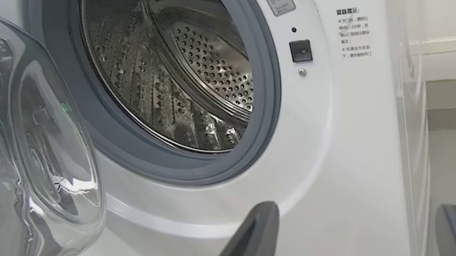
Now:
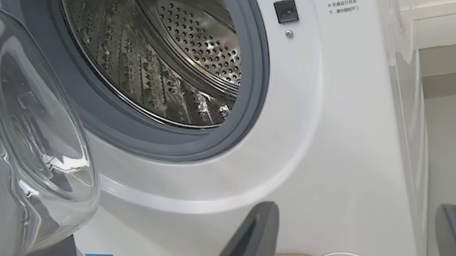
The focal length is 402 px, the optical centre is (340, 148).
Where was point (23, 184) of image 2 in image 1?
[29, 202]
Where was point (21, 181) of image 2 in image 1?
[28, 199]
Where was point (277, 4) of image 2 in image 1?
[292, 44]
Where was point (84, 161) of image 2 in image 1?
[93, 183]
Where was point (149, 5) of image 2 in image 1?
[165, 27]
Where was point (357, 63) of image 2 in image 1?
[367, 105]
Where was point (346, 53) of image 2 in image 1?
[356, 94]
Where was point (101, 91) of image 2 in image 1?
[113, 111]
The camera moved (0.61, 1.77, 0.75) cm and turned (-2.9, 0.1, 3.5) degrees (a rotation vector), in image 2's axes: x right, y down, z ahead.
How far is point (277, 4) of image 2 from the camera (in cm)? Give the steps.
In image 1: (292, 44)
Lens distortion: small
Without the rotation = (292, 44) rotated by (2.9, -0.1, -3.5) degrees = (284, 25)
Disparity in y = 25 - 4 = 21 px
Pixels from centre = 25 - 148 = -123 px
Depth = (focal length * move down - pixels from centre * move ahead) / disparity = (402 * 1.77 - (-123) * 0.75) / 21 = (711.54 - (-92.25)) / 21 = 803.79 / 21 = 38.3 cm
